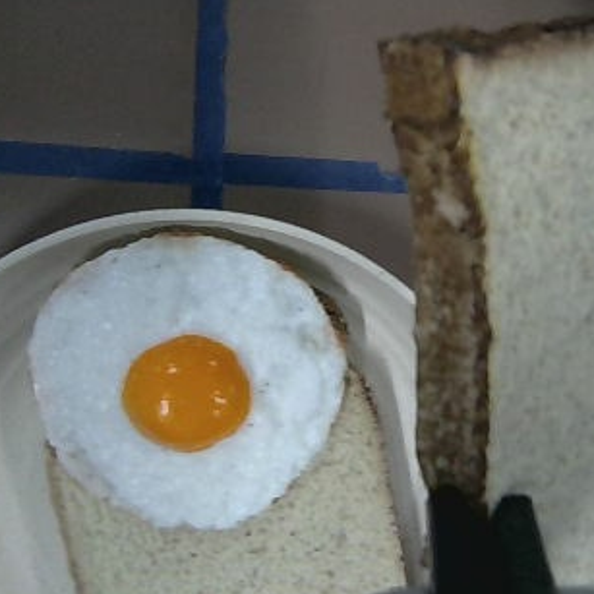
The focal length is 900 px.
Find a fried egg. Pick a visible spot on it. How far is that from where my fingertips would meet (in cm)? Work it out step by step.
Where the fingertips would meet: pixel (478, 550), depth ≈ 16.0 cm
Fried egg: pixel (186, 360), depth ≈ 26.3 cm
Ahead = object depth − fingertip depth = 26.3 − 16.0 = 10.3 cm
Right of the fingertips ≈ -7.8 cm
Down from the fingertips ≈ -1.8 cm
Distance = √(ahead² + right² + down²) = √(10.3² + (-7.8)² + (-1.8)²) = 13.0 cm
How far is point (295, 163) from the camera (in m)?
0.291
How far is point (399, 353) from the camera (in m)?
0.296
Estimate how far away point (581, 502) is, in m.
0.164
